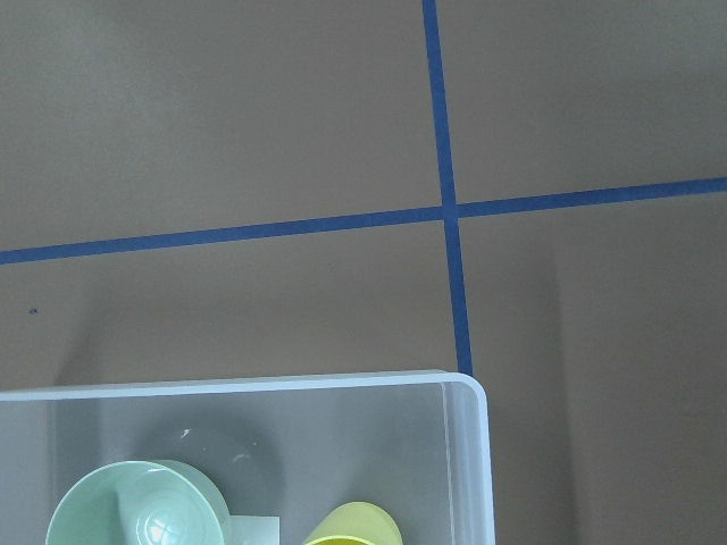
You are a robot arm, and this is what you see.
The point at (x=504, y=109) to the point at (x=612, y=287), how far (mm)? about 145 millimeters
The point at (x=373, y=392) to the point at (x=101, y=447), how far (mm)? about 205 millimeters
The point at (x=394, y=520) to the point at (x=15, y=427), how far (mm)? about 285 millimeters
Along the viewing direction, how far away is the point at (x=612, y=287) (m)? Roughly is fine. about 0.36 meters
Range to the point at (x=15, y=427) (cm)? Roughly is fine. about 39 centimeters
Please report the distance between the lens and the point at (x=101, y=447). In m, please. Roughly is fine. about 0.39 meters
